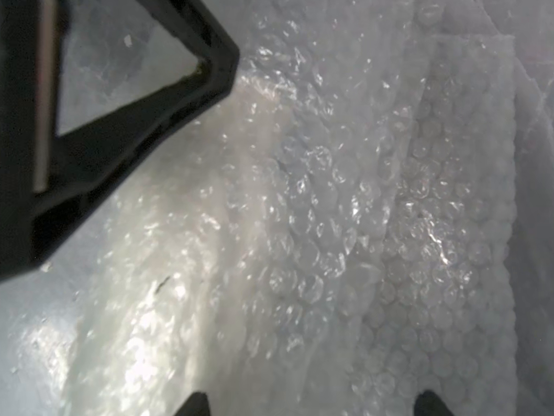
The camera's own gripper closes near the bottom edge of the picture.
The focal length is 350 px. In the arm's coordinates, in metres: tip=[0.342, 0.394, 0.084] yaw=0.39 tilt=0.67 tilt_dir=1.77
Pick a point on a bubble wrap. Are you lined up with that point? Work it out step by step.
Bubble wrap: pixel (438, 334)
Where the gripper would land if lowered vertically: (278, 360)
Error right in the picture ≈ 0.079 m
Error up in the picture ≈ 0.010 m
Picture right, in the arm's axes = (cos(yaw), sin(yaw)) = (cos(0.39), sin(0.39)) = (0.925, 0.380)
Picture up, in the arm's axes = (-sin(yaw), cos(yaw)) = (-0.380, 0.925)
Move = error right * picture right + error up * picture up = 0.079 * (0.925, 0.380) + 0.010 * (-0.380, 0.925) = (0.069, 0.039) m
New position = tip + move = (0.342, 0.394) + (0.069, 0.039) = (0.411, 0.433) m
Distance to move = sqrt(0.069^2 + 0.039^2) = 0.079 m
Lined up (within 0.02 m)? 0.079 >= 0.02, so no
